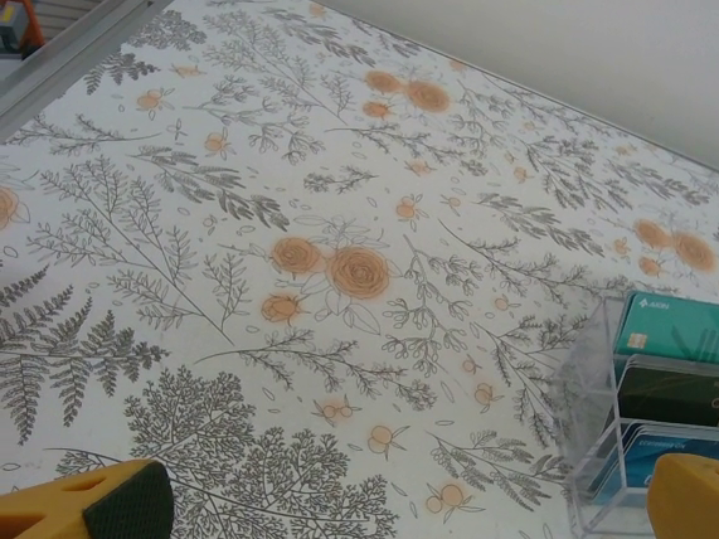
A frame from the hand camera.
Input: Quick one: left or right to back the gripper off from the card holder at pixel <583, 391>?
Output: Left.
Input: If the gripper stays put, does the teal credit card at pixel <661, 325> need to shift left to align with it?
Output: Yes.
